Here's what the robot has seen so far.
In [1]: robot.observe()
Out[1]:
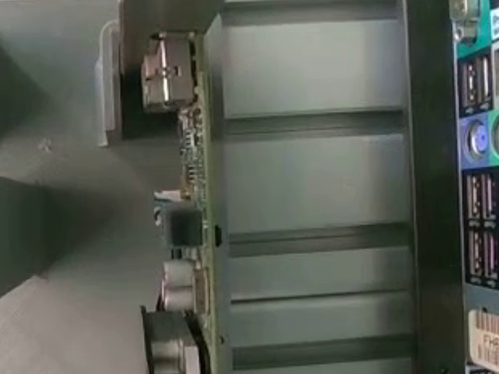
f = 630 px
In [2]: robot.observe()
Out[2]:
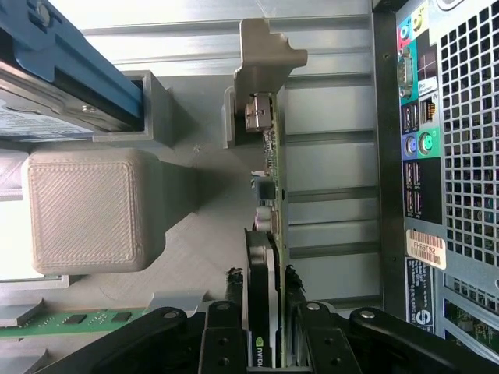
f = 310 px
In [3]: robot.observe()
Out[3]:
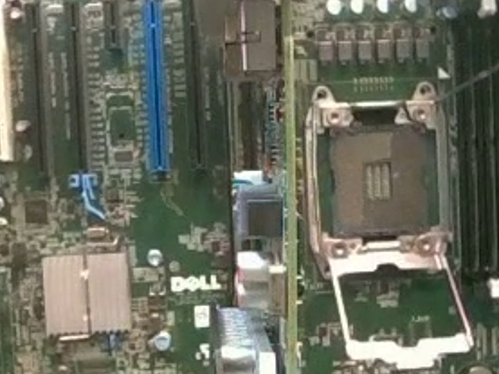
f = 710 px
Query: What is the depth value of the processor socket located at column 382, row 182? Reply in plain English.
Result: The processor socket located at column 382, row 182 sits about 38.4 centimetres away.
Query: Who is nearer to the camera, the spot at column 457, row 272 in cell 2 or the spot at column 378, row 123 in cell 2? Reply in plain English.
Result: the spot at column 457, row 272 in cell 2
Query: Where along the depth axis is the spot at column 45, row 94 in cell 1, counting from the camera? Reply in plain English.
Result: 20.5 centimetres, roughly.
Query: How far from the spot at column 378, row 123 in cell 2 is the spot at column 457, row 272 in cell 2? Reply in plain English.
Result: About 9.8 centimetres, straight-line.
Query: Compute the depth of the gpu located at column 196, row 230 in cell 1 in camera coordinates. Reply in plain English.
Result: 13.6 centimetres.
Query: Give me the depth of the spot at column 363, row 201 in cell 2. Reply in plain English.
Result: It's about 21.7 centimetres away.
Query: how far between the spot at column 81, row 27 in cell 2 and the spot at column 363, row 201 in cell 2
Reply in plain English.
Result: It comes to 22.9 centimetres.
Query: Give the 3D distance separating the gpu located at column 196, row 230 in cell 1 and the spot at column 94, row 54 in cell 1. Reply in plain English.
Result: It's about 9.9 centimetres.
